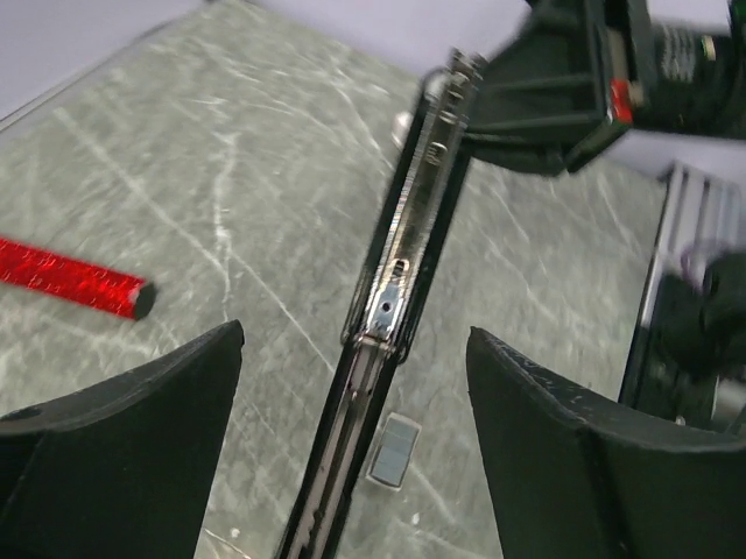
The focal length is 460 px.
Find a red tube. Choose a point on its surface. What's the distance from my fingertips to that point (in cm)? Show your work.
Where the fingertips would meet: pixel (353, 336), depth ≈ 14.9 cm
Red tube: pixel (35, 268), depth ≈ 40.0 cm
Ahead = object depth − fingertip depth = 40.0 − 14.9 = 25.1 cm
Right of the fingertips ≈ -29.2 cm
Down from the fingertips ≈ -3.0 cm
Distance = √(ahead² + right² + down²) = √(25.1² + (-29.2)² + (-3.0)²) = 38.6 cm
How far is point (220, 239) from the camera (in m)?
0.477
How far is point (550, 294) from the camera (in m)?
0.494
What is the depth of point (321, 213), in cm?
50.9
